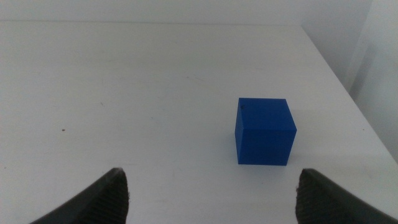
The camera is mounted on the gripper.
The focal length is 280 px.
1. What distance along the pointing axis separates the jaws from the blue cube near 264,132, in metres?
Approximately 0.148 m.
2. Do we move right or left to line up with the blue cube near 264,132?
Right.
